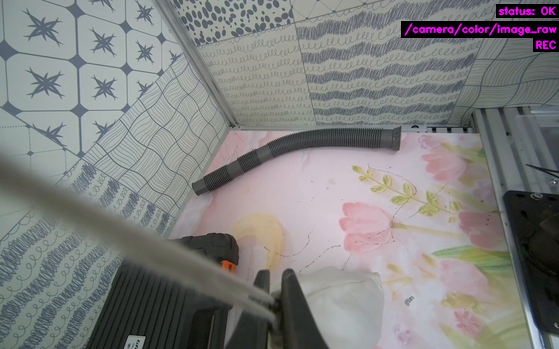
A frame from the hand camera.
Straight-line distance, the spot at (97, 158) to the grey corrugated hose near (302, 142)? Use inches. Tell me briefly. 18.9 inches
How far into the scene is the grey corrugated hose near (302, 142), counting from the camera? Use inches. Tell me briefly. It's roughly 21.7 inches from the lens.
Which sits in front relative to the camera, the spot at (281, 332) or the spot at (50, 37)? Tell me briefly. the spot at (281, 332)
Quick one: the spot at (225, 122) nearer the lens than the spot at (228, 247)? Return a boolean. False
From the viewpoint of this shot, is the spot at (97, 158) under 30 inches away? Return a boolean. True
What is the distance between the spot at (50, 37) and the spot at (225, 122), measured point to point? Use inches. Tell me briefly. Around 18.7 inches.
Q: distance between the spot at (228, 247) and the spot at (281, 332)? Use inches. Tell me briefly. It comes to 14.3 inches.
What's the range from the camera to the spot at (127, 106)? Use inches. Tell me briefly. That's 18.3 inches.
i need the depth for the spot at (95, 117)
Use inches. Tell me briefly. 16.3 inches, roughly.
